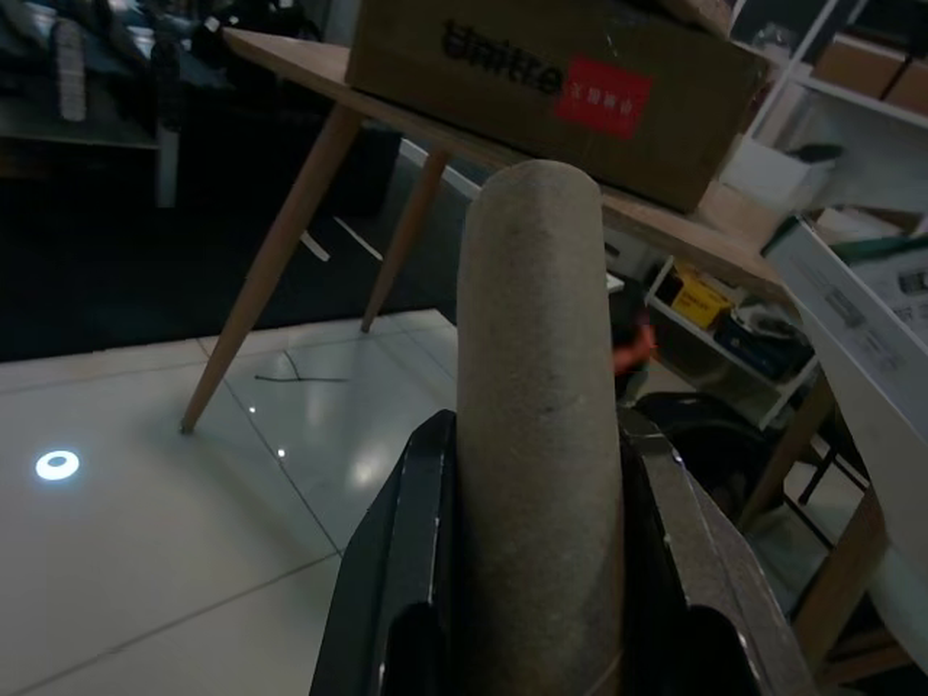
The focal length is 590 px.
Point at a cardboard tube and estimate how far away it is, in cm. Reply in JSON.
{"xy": [543, 558], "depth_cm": 7.0}
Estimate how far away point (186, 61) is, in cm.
138.1
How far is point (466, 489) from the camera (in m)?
0.079
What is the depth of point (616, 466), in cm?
7.9
